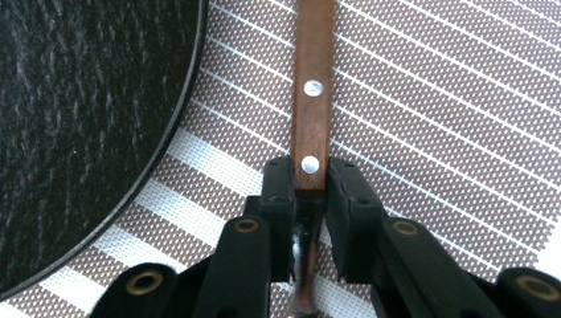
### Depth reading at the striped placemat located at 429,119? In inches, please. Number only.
4.5

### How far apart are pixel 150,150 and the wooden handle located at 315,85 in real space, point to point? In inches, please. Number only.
2.2

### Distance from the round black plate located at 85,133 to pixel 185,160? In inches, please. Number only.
1.4

